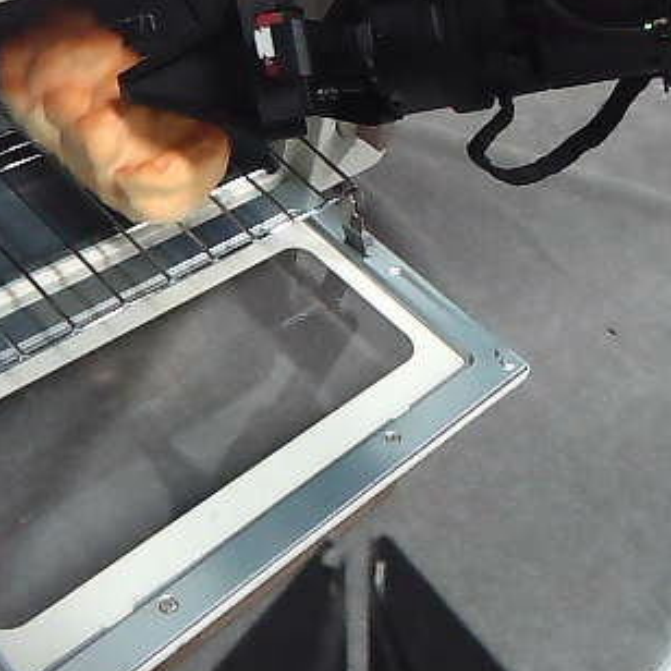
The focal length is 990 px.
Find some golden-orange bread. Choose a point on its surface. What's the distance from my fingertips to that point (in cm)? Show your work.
Where the fingertips would meet: at (366, 570), depth ~ 12.3 cm
Golden-orange bread: at (151, 162), depth ~ 39.9 cm
Forward = object depth - fingertip depth = 39.9 - 12.3 = 27.6 cm
Right of the fingertips ~ -8.5 cm
Down from the fingertips ~ -9.8 cm
Total distance = sqrt(forward**2 + right**2 + down**2) = sqrt(27.6**2 + (-8.5)**2 + (-9.8)**2) = 30.5 cm
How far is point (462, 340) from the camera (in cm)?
47.3
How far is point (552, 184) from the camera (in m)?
0.64
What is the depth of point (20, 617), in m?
0.38
